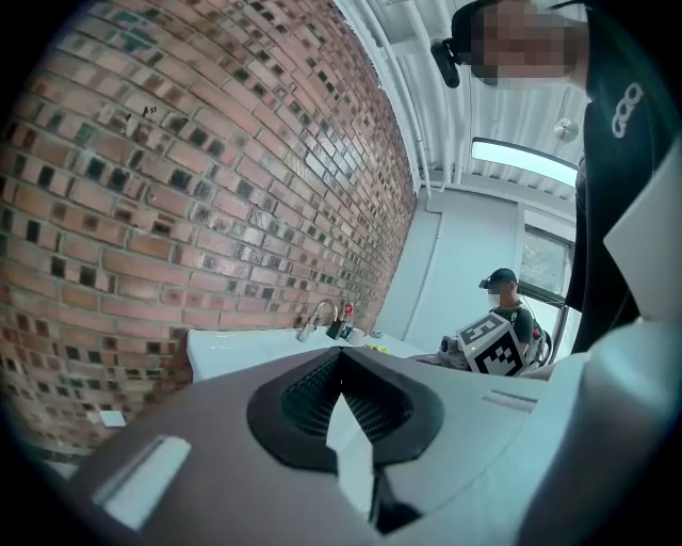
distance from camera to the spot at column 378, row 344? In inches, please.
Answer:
I'd say 48.8 inches.
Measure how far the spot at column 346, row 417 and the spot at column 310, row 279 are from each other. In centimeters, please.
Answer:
My estimate is 59.2 centimeters.
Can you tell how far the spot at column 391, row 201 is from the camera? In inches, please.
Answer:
The depth is 51.2 inches.
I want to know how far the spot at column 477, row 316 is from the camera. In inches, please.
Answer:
It's 55.2 inches away.
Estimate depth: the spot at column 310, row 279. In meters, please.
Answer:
0.783 meters, roughly.
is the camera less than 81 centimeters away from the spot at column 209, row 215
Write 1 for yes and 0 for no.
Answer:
1
